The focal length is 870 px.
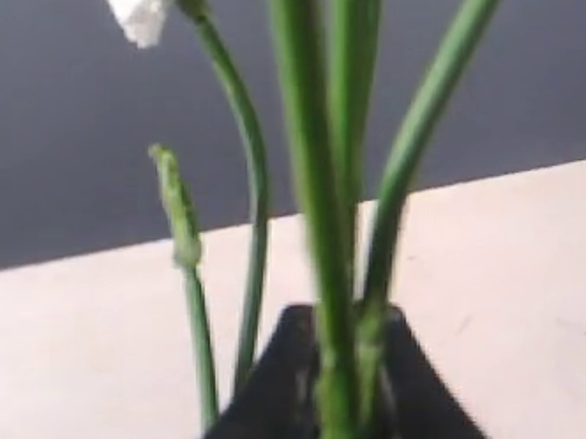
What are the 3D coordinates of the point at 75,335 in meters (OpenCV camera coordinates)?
(-0.096, 0.051, 0.401)

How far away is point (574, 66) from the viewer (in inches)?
31.64

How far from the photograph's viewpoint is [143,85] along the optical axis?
78.2 cm

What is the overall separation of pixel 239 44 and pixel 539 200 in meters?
0.399

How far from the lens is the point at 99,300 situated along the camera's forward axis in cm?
41.2

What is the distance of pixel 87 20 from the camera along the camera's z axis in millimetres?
720

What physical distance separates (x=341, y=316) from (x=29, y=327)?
1.071 ft

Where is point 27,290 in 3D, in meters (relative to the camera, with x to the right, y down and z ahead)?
(-0.124, 0.032, 0.423)

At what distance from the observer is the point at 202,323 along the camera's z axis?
386 mm

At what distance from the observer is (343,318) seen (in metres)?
0.108

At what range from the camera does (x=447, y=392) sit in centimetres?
9.3

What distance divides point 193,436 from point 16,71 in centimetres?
49.3

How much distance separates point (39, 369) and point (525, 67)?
1.848 feet

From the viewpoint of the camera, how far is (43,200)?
0.897m

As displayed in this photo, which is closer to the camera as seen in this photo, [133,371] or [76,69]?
[133,371]

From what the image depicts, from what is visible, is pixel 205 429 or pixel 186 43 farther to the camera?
pixel 186 43

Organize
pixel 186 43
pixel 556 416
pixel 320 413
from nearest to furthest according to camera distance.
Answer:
pixel 320 413
pixel 556 416
pixel 186 43

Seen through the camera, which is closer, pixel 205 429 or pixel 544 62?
pixel 205 429

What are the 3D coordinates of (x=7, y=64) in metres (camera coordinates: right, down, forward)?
(-0.242, -0.133, 0.751)

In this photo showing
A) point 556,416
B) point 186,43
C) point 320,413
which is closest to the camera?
point 320,413

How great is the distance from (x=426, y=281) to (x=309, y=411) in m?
0.308

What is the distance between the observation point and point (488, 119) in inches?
33.45

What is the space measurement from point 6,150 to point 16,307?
0.454 meters
